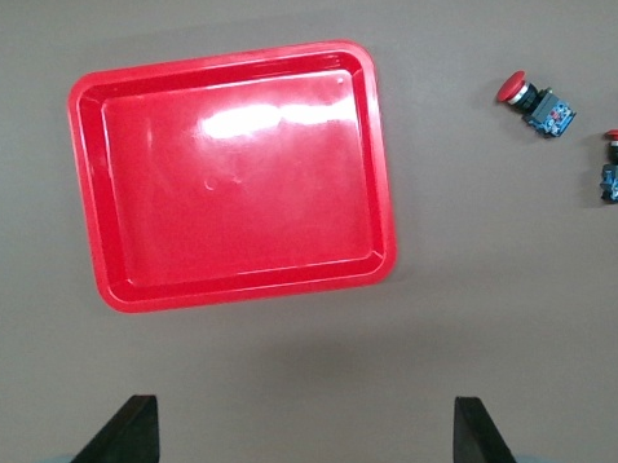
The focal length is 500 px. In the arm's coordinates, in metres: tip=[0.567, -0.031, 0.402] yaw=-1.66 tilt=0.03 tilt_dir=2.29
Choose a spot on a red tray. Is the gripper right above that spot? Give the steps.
Red tray: at (233, 170)
Spot straight below the gripper: (336, 234)
Offset right in the picture ≈ -0.114 m
Offset up in the picture ≈ 0.075 m
Picture right, in the arm's axes = (cos(yaw), sin(yaw)) = (cos(-1.66), sin(-1.66)) = (-0.089, -0.996)
Picture up, in the arm's axes = (-sin(yaw), cos(yaw)) = (0.996, -0.089)
Move = offset right × picture right + offset up × picture up = -0.114 × (-0.089, -0.996) + 0.075 × (0.996, -0.089) = (0.085, 0.107) m
Target = tip + move = (0.567, -0.031) + (0.085, 0.107) = (0.652, 0.076) m
Length of the move = √(0.085² + 0.107²) = 0.137 m
Lined up (within 0.02 m)? 0.137 ≥ 0.02, so no
